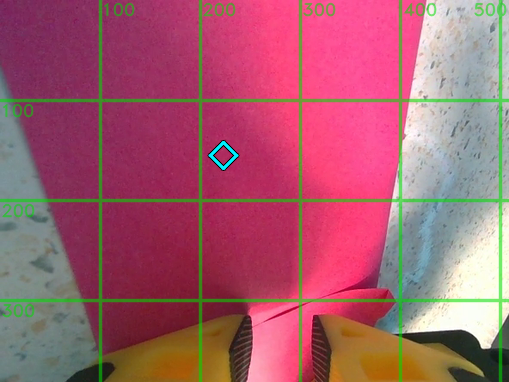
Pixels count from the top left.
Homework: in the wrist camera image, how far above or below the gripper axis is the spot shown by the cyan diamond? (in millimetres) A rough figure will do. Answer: 51 millimetres up.
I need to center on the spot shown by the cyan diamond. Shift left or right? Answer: Left.
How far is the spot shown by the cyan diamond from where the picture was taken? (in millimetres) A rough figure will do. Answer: 69 millimetres.
